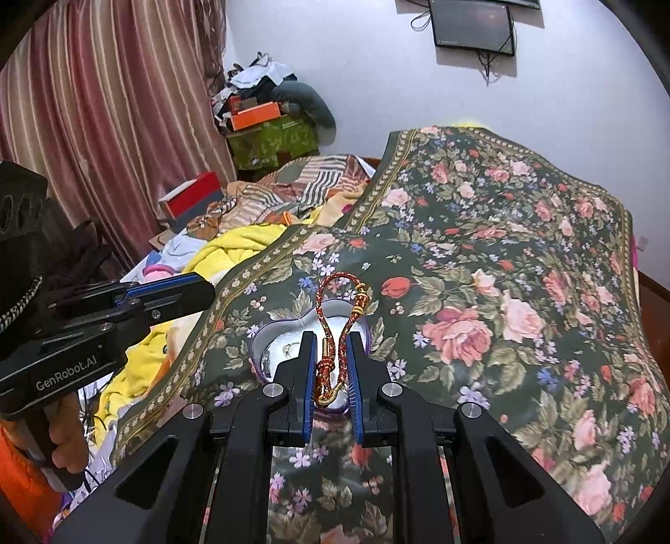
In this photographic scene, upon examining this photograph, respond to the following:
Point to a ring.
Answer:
[287, 350]

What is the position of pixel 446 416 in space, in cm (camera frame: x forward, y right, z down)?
(6.4, 3.7, 4.3)

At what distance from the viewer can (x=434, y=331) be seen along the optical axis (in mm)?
199

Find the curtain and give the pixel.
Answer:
(105,105)

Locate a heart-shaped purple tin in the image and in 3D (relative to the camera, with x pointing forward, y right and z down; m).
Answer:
[262, 335], at (0.213, -0.055, 0.050)

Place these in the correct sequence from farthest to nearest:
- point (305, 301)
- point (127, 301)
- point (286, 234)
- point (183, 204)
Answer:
point (183, 204)
point (286, 234)
point (305, 301)
point (127, 301)

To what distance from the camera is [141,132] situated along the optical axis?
1.097 meters

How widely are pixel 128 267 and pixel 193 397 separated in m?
1.637

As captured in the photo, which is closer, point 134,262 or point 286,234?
point 286,234

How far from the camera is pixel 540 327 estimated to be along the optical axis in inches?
7.06

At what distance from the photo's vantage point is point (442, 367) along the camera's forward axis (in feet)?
0.585

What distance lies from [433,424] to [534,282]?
0.303 m

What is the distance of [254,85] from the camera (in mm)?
1122

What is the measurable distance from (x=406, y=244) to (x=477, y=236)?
6.61 inches

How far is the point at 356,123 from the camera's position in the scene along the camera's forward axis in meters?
1.371

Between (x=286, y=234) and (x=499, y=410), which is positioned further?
(x=286, y=234)

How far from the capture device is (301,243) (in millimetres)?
345

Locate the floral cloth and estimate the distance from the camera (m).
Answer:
(503, 272), 0.240 m

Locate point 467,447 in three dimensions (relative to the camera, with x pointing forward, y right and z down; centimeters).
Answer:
(4.9, 3.7, 4.4)

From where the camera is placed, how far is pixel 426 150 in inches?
20.15

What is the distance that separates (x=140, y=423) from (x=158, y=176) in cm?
158.7
